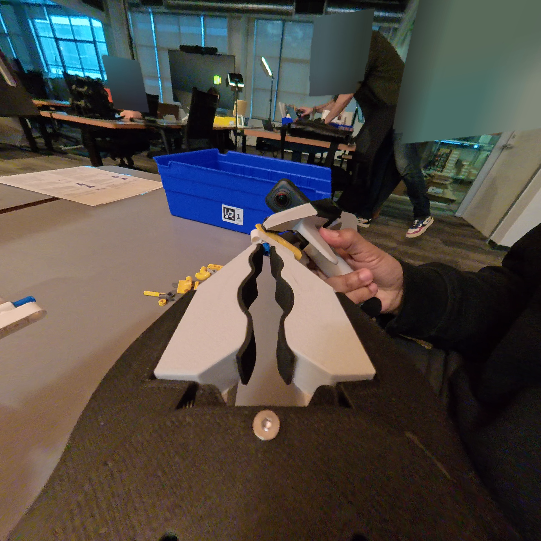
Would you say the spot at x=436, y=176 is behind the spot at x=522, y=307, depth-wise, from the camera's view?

yep

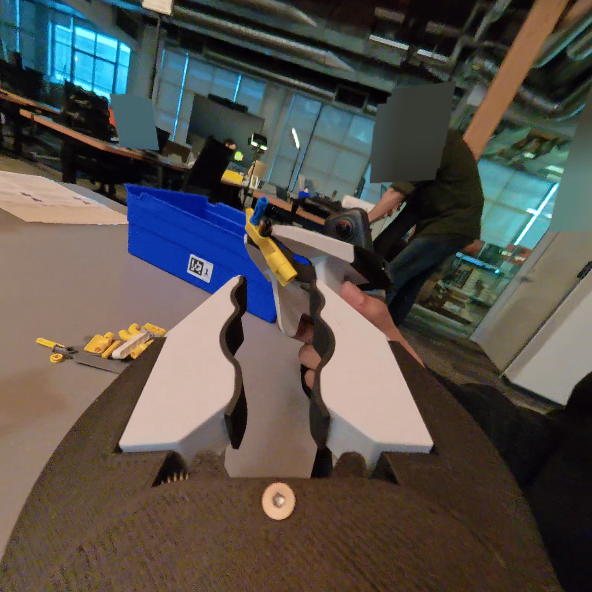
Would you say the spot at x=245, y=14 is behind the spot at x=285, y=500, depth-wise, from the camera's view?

yep

